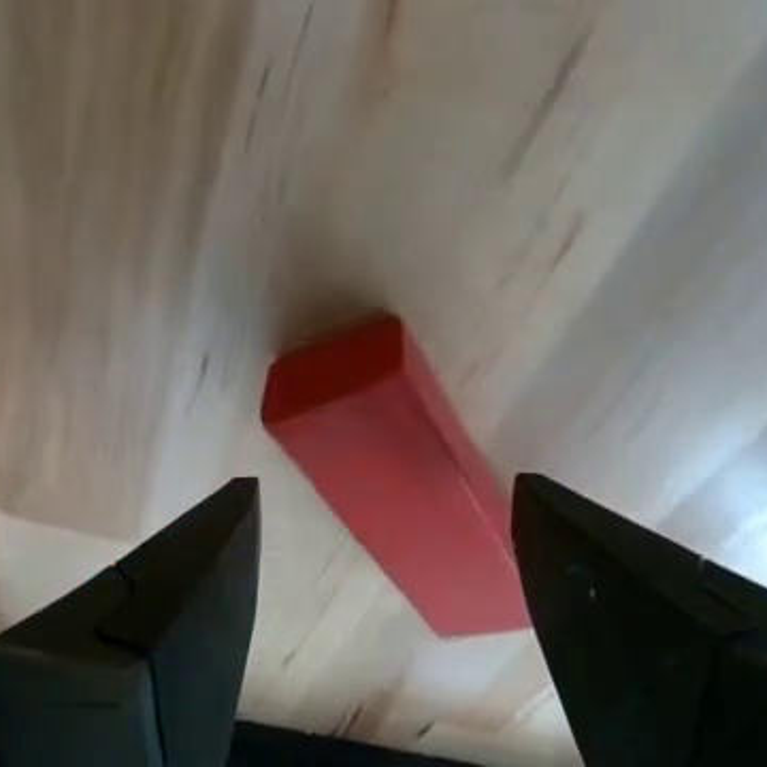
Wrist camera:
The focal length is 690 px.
Measured left/right from the fingertips, the red block at (361, 418) sits 0.6 centimeters left.
